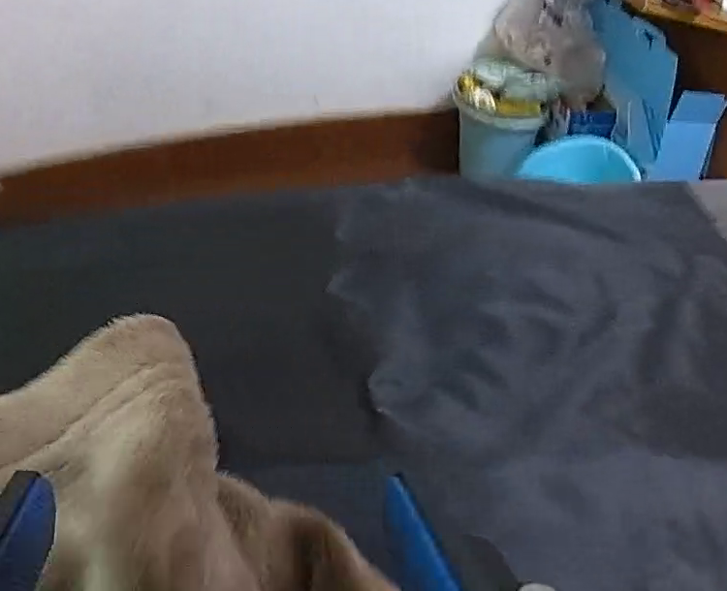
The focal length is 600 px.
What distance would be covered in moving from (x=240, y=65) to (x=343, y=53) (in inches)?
9.79

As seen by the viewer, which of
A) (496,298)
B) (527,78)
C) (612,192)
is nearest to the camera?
(496,298)

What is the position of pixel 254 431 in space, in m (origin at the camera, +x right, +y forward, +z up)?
(-0.036, 0.198, -0.046)

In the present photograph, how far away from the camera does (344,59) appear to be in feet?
4.56

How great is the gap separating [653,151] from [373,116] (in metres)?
0.72

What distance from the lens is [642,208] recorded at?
0.31m

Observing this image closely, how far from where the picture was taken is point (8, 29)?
3.643ft

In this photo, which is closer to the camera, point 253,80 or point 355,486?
point 355,486

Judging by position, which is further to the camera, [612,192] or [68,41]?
[68,41]

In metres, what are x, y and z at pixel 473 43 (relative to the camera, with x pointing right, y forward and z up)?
(0.306, 1.424, 0.634)

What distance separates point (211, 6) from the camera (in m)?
1.22

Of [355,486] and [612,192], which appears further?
[612,192]

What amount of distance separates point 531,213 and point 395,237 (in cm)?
7.5

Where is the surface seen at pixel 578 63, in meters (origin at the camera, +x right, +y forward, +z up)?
(0.501, 1.213, 0.508)

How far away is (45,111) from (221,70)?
450mm

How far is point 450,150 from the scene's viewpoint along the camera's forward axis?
1.64 meters

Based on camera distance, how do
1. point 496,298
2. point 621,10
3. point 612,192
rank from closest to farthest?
point 496,298
point 612,192
point 621,10

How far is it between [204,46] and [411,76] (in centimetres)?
51.8

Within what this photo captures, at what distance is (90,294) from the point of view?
23.7 centimetres

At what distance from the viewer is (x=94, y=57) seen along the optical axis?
1.23 metres

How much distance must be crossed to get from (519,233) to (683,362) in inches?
3.92

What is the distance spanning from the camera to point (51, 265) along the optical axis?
9.66 inches

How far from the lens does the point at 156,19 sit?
121.1 cm
